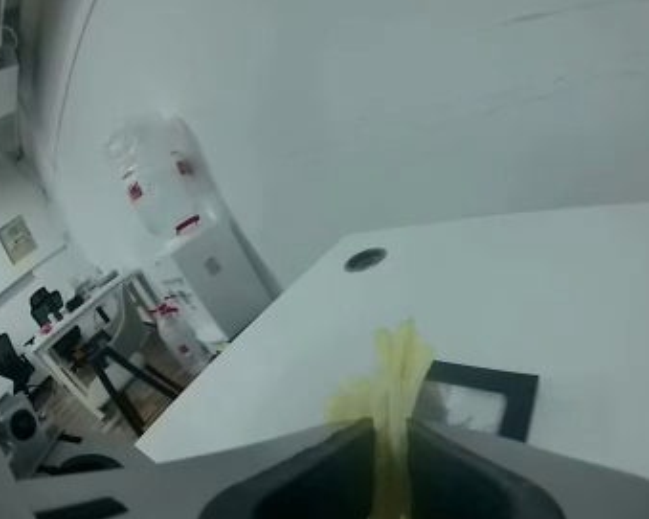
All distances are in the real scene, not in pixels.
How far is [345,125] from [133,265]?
240.3 centimetres

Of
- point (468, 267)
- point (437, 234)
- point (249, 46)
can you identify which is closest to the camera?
point (468, 267)

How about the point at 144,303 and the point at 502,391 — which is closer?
the point at 502,391

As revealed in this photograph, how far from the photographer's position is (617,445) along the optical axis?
0.083m

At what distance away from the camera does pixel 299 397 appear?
0.241 m

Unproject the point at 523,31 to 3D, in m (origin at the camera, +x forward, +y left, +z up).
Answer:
(0.378, -0.340, 0.441)

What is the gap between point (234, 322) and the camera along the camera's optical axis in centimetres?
118.3

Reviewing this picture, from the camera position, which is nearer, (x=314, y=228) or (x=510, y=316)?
(x=510, y=316)

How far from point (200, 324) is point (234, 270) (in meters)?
0.277

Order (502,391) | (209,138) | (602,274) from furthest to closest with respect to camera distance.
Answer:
(209,138), (602,274), (502,391)

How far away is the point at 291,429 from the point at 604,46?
2.418 feet

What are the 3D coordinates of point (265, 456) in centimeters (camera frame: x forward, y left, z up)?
(7.9, 2.1, -5.9)

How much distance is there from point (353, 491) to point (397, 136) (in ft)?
2.258

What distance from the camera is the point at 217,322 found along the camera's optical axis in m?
1.129

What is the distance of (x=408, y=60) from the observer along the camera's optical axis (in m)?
0.538

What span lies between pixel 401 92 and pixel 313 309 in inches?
20.40

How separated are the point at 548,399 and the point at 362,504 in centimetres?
13.0

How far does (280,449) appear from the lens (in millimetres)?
84

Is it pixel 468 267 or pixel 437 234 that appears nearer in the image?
pixel 468 267

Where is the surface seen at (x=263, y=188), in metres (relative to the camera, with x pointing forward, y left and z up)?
(0.997, 0.212, 0.240)

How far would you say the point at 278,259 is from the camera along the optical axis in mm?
1155

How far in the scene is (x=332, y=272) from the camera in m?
0.445

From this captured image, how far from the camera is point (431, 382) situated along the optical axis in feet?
0.587
